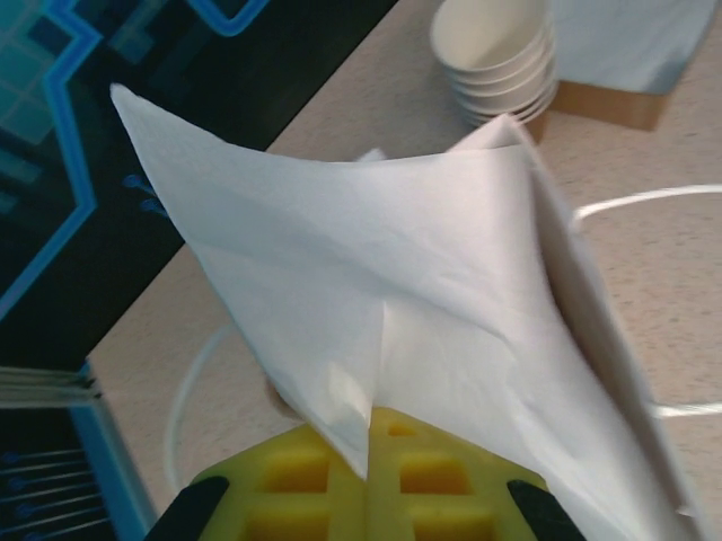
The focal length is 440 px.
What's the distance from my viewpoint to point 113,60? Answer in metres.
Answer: Its depth is about 0.447 metres.
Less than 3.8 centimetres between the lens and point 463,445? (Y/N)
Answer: N
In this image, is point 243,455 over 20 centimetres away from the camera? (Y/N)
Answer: N
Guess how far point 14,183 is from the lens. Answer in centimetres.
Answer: The depth is 46.2 centimetres.
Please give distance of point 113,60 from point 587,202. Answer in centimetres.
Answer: It comes to 50.4 centimetres.
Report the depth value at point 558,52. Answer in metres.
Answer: It's roughly 0.461 metres from the lens.
